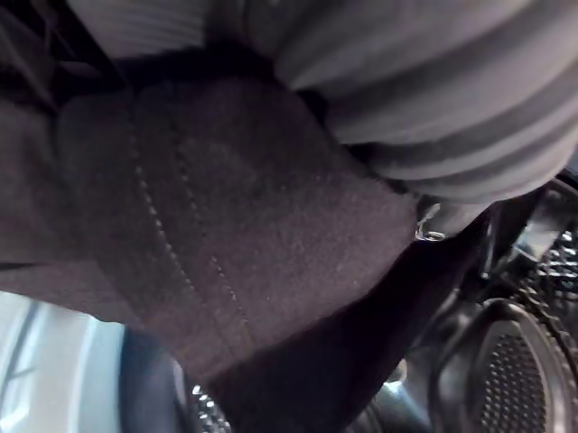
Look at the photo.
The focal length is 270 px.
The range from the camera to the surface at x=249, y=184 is 64 millimetres.
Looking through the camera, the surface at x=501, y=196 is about 71 millimetres away.
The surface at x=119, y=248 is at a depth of 62 millimetres.
